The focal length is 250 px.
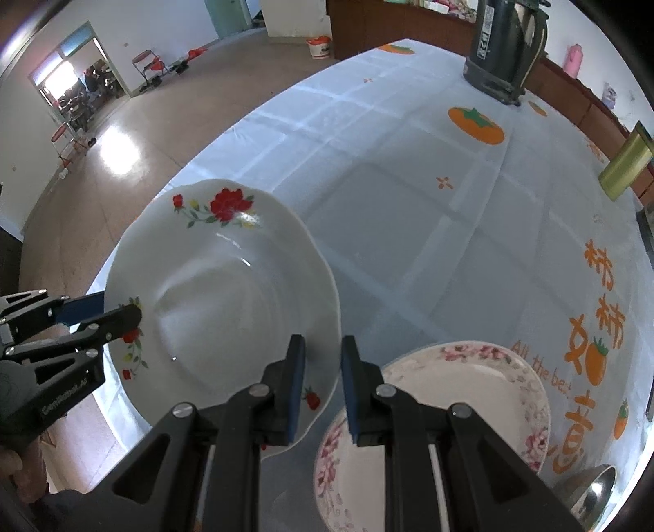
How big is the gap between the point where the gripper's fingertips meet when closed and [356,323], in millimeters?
62

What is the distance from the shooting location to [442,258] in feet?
0.637

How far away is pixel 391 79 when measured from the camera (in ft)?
1.002

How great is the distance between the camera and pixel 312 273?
0.411ft

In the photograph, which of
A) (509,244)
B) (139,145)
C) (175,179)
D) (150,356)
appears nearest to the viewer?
(150,356)

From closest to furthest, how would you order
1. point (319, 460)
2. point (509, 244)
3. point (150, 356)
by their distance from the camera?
point (319, 460)
point (150, 356)
point (509, 244)

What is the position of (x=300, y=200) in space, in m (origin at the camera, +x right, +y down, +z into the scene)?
(-0.019, -0.075, 0.230)

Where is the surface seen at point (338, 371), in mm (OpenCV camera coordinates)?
(9, 44, 115)

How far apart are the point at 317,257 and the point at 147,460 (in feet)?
0.361

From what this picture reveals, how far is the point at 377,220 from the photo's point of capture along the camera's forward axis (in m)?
0.213

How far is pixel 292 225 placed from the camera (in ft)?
0.407

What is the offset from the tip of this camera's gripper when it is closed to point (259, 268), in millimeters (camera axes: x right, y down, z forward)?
(-38, -43, 19)

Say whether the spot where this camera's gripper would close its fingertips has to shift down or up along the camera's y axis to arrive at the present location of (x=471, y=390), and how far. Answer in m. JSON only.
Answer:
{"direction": "down", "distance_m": 0.039}

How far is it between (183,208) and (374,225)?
153 mm

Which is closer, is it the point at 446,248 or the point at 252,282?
the point at 252,282

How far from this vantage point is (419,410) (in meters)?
0.066

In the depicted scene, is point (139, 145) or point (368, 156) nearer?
point (368, 156)

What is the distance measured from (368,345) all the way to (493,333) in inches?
4.22

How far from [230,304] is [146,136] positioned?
193.5cm

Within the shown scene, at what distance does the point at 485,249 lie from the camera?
191mm

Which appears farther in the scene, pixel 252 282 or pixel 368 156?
pixel 368 156

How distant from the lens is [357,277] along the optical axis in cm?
19.7

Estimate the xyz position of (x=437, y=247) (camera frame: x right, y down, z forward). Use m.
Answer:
(0.102, -0.028, 0.198)

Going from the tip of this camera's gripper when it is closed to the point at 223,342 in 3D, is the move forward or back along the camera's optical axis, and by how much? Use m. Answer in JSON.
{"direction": "forward", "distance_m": 0.024}

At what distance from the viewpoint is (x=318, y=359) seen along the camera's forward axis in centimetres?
12.0

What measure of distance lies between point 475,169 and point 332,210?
176mm

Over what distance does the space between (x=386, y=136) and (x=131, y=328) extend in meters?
0.313
